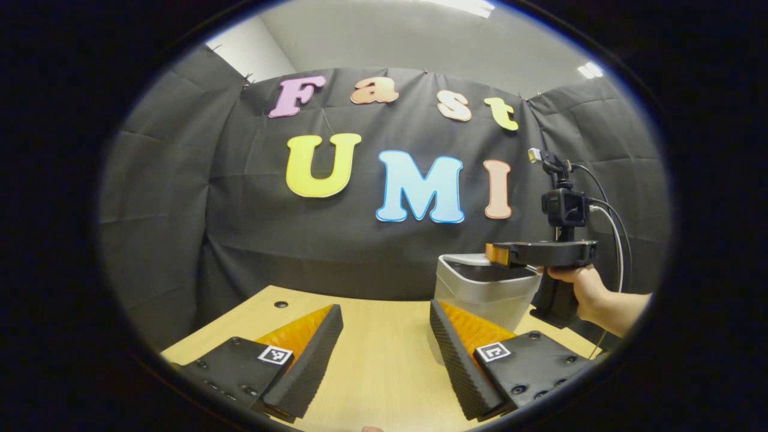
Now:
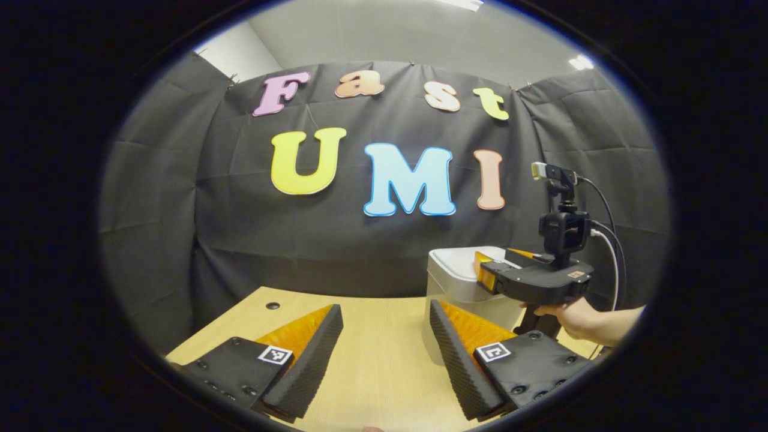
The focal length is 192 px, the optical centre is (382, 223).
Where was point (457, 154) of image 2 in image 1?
[467, 163]
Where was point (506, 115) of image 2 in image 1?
[516, 125]
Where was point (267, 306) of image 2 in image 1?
[275, 304]
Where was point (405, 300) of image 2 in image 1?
[413, 303]
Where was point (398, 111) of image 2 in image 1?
[412, 119]
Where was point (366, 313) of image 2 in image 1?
[374, 315]
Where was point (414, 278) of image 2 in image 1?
[423, 282]
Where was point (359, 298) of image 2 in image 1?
[368, 300]
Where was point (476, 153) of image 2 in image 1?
[486, 163]
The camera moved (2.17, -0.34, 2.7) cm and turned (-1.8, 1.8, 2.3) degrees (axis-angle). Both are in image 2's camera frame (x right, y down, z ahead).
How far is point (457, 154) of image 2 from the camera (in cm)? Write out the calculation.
Match in image 1: (467, 163)
Lens distortion: too large to triangulate
Estimated depth ≈ 84.0 cm
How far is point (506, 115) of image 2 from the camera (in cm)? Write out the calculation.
Match in image 1: (516, 125)
Lens distortion: too large to triangulate
Estimated depth ≈ 85.8 cm
